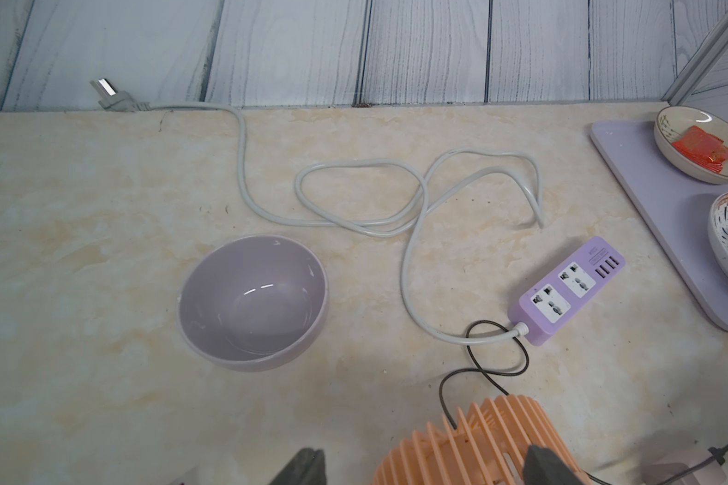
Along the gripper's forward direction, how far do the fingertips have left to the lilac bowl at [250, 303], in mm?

191 mm.

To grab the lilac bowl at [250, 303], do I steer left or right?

Left.

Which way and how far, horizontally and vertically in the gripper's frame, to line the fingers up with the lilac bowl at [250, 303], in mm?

Left 154 mm; down 74 mm.

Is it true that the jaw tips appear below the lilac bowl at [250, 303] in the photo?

Yes.

